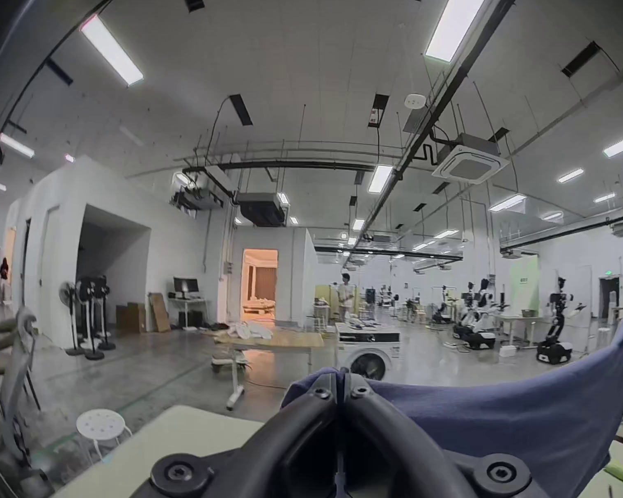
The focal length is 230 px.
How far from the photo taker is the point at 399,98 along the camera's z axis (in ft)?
13.930

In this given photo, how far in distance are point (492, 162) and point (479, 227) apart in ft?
14.405

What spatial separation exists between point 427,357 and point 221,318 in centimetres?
558.1

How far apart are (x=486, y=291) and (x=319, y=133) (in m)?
5.693

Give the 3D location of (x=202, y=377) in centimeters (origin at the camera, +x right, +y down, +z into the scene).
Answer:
(-145.4, 158.7, 249.9)

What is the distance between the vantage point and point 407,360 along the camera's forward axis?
11.754ft

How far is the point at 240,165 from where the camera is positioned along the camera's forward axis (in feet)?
15.567

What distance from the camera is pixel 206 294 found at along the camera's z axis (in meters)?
6.306

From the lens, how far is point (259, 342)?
193.4cm

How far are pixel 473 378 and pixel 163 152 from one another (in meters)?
9.881

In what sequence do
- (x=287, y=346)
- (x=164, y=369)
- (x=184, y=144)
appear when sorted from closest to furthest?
1. (x=287, y=346)
2. (x=164, y=369)
3. (x=184, y=144)

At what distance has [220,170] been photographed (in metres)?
4.460

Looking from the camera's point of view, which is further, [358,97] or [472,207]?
[472,207]

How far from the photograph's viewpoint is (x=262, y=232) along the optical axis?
24.224 feet

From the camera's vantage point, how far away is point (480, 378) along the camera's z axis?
2353 mm

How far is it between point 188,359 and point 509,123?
8.239 meters

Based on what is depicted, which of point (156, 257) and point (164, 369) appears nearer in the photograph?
point (164, 369)

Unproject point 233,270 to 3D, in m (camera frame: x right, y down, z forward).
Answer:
(-2.485, 0.630, 7.181)

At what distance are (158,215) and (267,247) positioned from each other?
3435mm

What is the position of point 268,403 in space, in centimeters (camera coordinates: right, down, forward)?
(-48.8, 156.5, 203.1)

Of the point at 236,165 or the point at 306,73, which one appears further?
the point at 236,165

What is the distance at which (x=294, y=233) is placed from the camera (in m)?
7.336

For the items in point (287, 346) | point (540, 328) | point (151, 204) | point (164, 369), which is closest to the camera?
point (287, 346)
